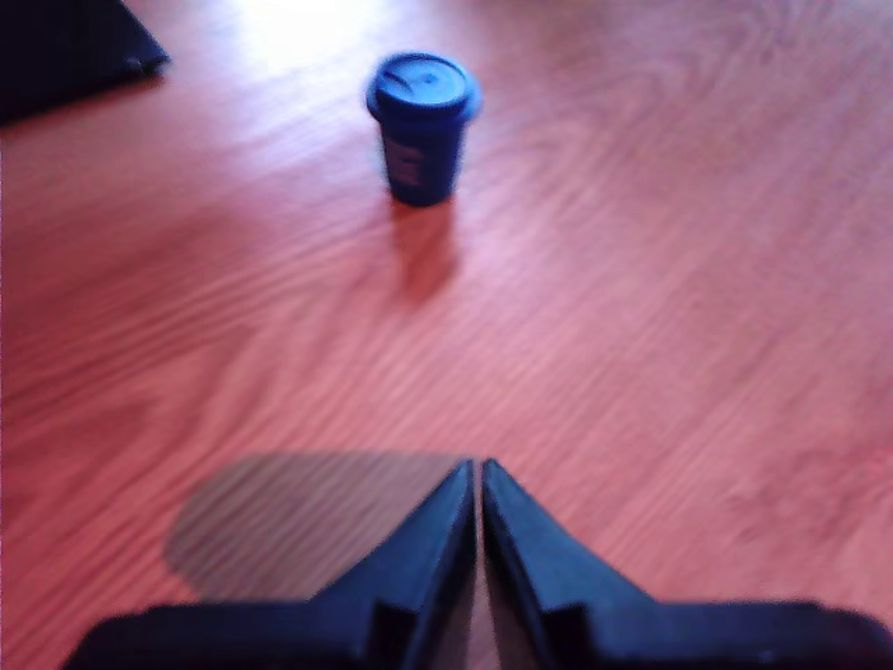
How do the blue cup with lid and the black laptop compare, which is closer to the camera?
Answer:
blue cup with lid
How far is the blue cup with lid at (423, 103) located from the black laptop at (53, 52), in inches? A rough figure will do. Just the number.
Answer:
7
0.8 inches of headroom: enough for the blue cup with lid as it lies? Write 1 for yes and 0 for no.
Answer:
0
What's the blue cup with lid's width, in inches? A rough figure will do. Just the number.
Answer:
1
